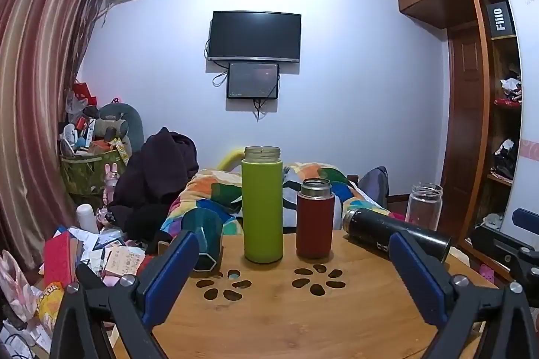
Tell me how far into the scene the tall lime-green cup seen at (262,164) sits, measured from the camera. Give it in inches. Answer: 12.7 inches
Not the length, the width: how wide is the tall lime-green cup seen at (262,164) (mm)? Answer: 60 millimeters
